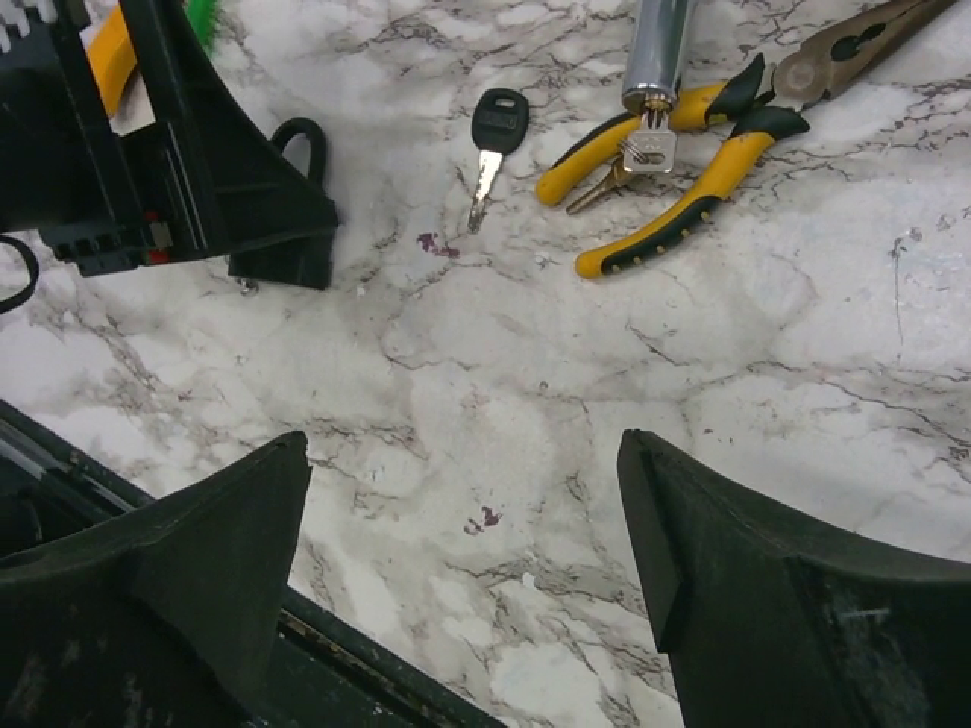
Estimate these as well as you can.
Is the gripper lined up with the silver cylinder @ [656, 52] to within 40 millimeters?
no
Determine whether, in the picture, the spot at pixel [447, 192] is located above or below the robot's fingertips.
In the picture, the spot at pixel [447, 192] is above the robot's fingertips.
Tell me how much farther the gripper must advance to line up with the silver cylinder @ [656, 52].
Around 0.138 meters forward.
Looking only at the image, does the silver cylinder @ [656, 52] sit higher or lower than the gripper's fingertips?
In the image, the silver cylinder @ [656, 52] appears higher than the gripper's fingertips.
